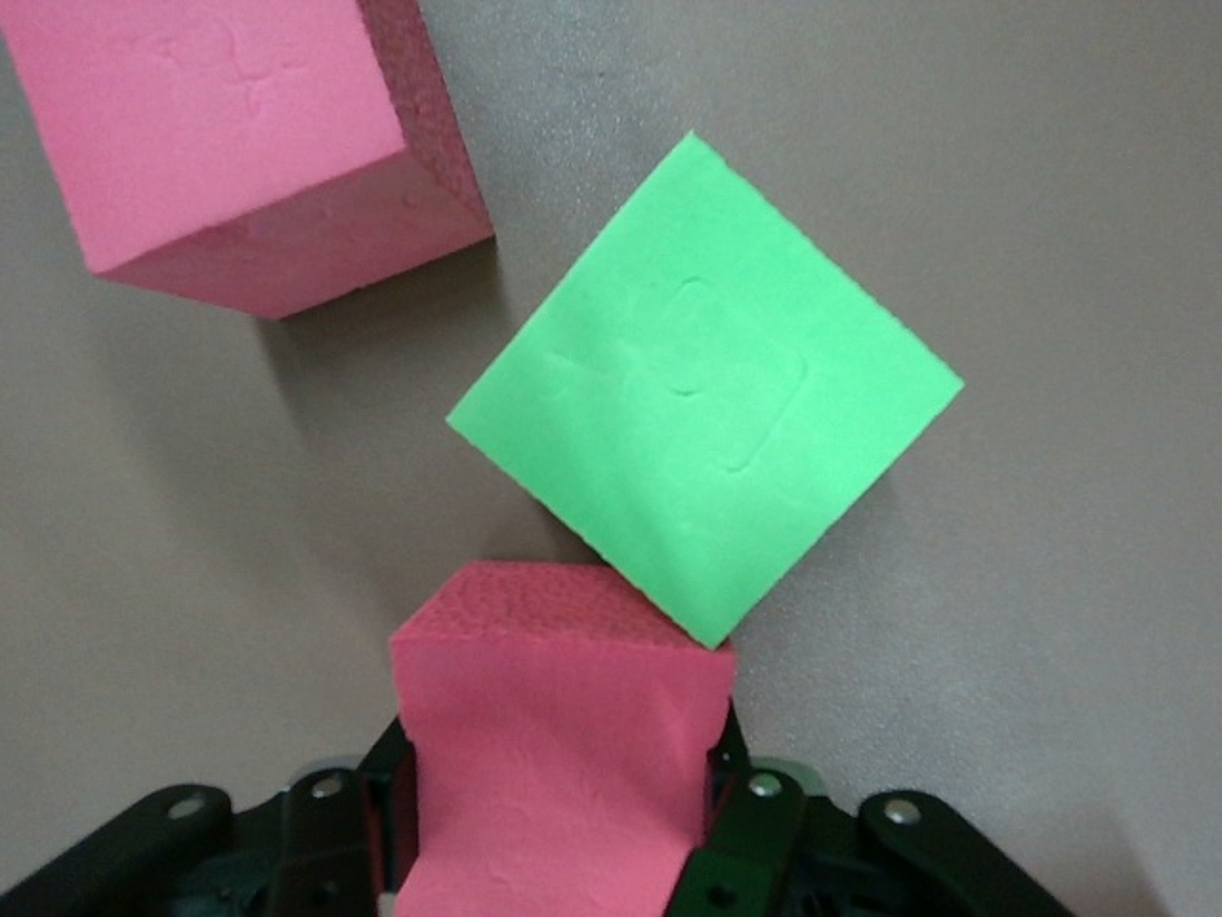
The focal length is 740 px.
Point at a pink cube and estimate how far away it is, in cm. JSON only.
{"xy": [562, 711], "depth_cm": 12.5}
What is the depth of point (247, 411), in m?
0.186
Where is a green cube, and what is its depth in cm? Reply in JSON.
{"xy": [707, 392], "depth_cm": 11.9}
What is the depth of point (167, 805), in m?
0.106
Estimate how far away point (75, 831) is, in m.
0.201
